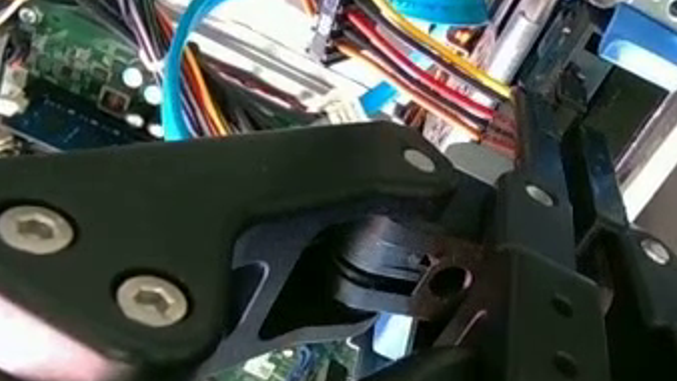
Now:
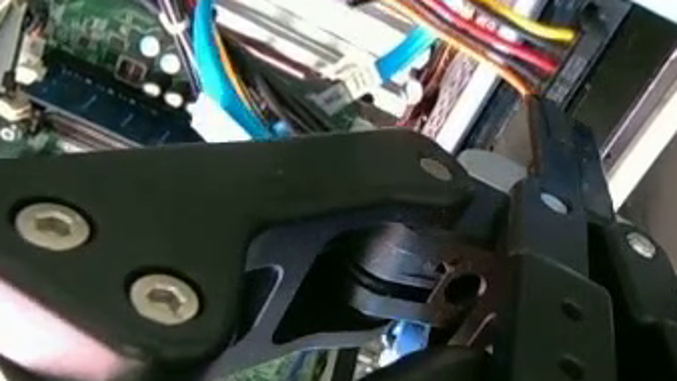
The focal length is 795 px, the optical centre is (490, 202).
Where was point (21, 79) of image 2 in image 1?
[2, 111]
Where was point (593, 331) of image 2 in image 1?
on the gripper
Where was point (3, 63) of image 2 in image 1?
out of view
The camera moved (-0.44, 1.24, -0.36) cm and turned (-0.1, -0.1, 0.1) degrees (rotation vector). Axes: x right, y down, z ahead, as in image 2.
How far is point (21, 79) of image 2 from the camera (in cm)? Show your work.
In image 1: (2, 111)
Lens distortion: small
Corrected for the turn = (2, 111) rotated by (0.1, 0.1, -0.1) degrees = (4, 111)
Disparity in y = 111 − 79 = 32 px
Pixels from centre = 111 − 202 = -91 px
Depth = (focal length × move down − pixels from centre × move ahead) / disparity = (795 × 1.24 − (-91) × (-0.36)) / 32 = (985.8 − 32.76) / 32 = 953.04 / 32 = 29.8 cm
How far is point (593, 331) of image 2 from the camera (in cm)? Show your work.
In image 1: it moves with the camera, so can't triangulate
Depth ≈ 9.2 cm
